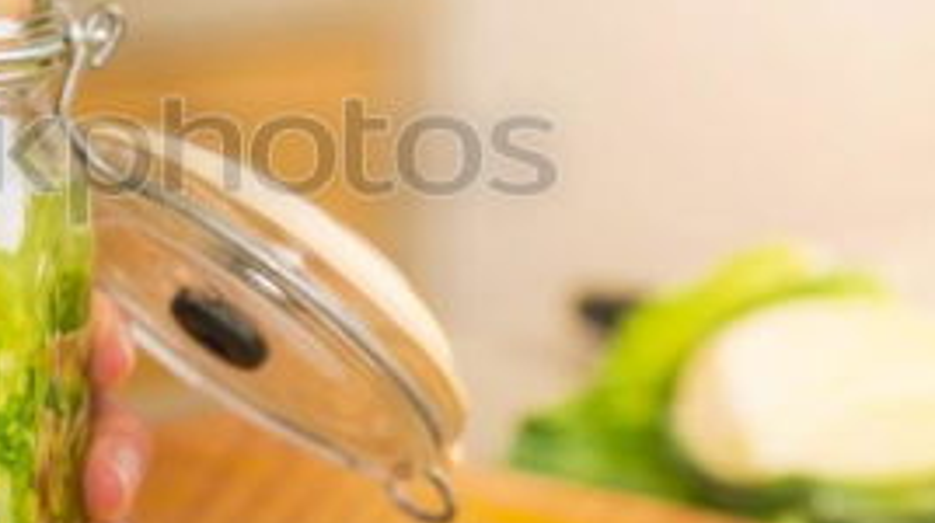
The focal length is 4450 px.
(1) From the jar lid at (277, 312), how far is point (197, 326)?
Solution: Around 3.6 centimeters.
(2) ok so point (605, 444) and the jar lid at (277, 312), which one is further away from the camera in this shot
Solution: Point (605, 444).
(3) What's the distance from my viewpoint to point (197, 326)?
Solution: Around 87.2 centimeters.
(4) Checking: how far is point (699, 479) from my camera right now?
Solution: Around 102.2 centimeters.
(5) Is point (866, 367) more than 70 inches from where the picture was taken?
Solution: No.
